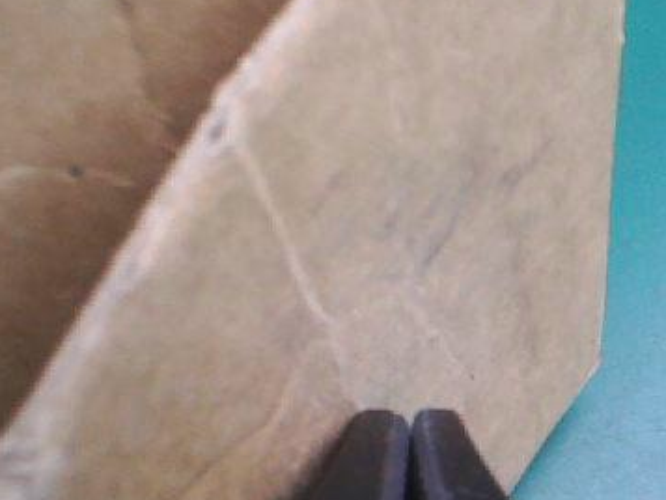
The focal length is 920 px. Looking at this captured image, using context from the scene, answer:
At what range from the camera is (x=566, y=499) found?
23.9 cm

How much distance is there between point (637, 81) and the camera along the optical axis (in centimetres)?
31.1

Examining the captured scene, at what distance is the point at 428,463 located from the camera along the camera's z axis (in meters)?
0.101

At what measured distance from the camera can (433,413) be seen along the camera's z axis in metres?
0.117

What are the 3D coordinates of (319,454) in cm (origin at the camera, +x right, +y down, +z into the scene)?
(-0.2, 2.5, 11.4)

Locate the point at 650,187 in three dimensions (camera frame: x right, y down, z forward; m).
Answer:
(0.101, -0.020, 0.287)

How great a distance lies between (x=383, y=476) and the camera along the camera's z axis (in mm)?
98

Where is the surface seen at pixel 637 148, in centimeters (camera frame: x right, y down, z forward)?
(9.9, -3.3, 29.6)

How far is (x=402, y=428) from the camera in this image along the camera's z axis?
112 millimetres

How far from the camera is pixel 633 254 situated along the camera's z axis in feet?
0.903

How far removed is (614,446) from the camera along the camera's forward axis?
24.5cm

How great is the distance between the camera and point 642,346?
25.9 centimetres
